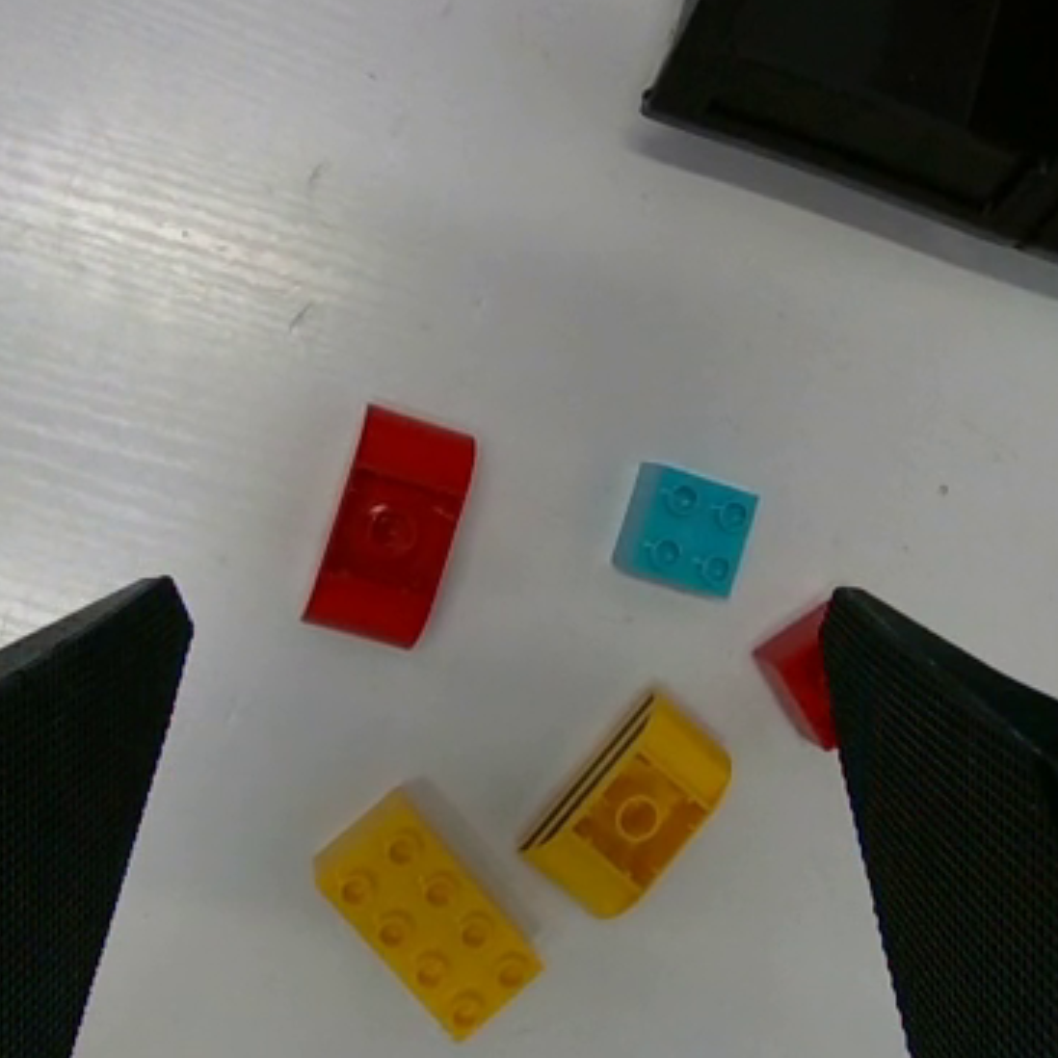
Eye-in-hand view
Q: Give an estimate of the overall length of the yellow studded lego located at [388, 874].
A: 6.6 cm
Q: How wide is the yellow studded lego located at [388, 874], for grasping purposes?
A: 3.2 cm
Q: What depth does the camera see the yellow studded lego located at [388, 874] at?
A: 30.6 cm
